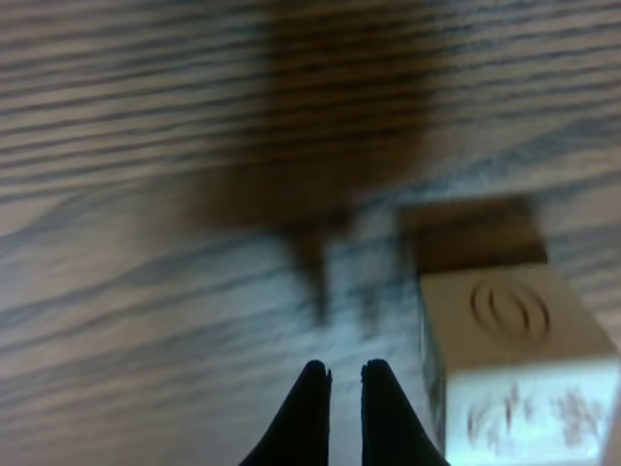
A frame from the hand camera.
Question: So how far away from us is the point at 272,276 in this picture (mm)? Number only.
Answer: 99

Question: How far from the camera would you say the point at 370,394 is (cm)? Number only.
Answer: 7.6

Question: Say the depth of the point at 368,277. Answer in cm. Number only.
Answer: 9.7

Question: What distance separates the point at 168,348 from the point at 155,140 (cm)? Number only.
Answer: 5.6

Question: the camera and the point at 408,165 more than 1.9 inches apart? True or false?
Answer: true

